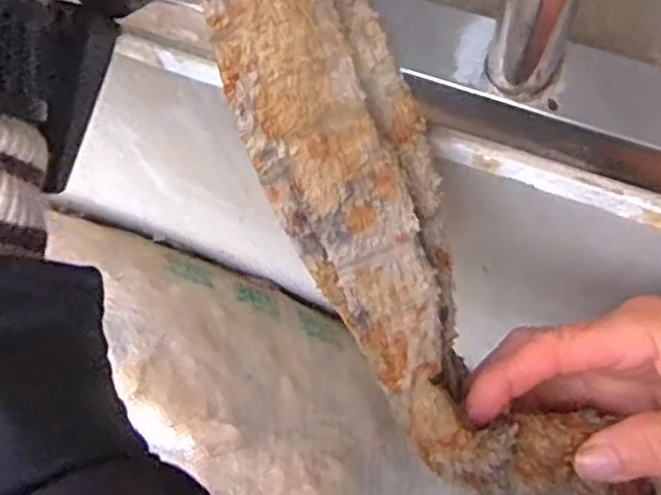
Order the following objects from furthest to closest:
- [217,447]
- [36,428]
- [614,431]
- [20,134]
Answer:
[217,447]
[614,431]
[20,134]
[36,428]

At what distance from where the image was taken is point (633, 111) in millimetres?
220

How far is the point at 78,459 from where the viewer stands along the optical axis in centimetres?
18.1

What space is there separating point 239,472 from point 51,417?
33.5 centimetres

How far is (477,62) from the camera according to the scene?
0.743ft

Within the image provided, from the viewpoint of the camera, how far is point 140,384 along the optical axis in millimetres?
508

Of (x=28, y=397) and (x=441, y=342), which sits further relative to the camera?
(x=441, y=342)

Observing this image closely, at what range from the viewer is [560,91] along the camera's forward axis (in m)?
0.222

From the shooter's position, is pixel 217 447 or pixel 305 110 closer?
pixel 305 110

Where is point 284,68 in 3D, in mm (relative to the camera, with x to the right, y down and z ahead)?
(-14, -57, 225)

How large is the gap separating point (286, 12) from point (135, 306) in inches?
14.30

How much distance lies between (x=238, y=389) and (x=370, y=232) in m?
0.330

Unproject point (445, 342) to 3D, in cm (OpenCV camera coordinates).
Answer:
(3.9, 3.1, 23.7)

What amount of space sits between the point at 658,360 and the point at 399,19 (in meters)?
0.148

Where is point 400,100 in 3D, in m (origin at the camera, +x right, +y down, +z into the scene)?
(0.024, -0.049, 0.232)

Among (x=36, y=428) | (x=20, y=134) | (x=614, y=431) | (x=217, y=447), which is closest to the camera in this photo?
(x=36, y=428)

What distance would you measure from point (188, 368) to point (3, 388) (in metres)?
0.354

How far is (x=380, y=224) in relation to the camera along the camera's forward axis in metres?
0.240

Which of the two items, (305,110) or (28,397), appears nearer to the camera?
(28,397)

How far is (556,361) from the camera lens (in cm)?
24.4

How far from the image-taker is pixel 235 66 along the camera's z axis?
0.230 meters

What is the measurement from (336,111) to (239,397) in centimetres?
35.0

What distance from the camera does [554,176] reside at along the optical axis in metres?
0.255
